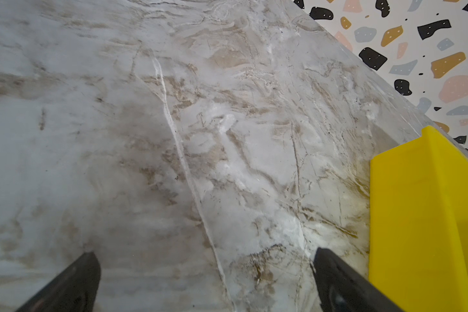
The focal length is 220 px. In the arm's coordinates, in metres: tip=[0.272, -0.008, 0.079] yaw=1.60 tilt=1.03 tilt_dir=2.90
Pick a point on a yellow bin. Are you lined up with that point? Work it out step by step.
Yellow bin: pixel (445, 235)
Spot straight below the gripper: (162, 268)
Error right in the picture ≈ 0.223 m
Error up in the picture ≈ 0.021 m
Picture right, in the arm's axes = (cos(yaw), sin(yaw)) = (cos(1.60), sin(1.60)) = (-0.029, 1.000)
Picture up, in the arm's axes = (-sin(yaw), cos(yaw)) = (-1.000, -0.029)
Move = error right * picture right + error up * picture up = 0.223 * (-0.029, 1.000) + 0.021 * (-1.000, -0.029) = (-0.027, 0.222) m
Target = tip + move = (0.272, -0.008) + (-0.027, 0.222) = (0.245, 0.214) m
Length of the move = sqrt((-0.027)^2 + 0.222^2) = 0.224 m
Lined up (within 0.02 m)? 0.224 >= 0.02, so no
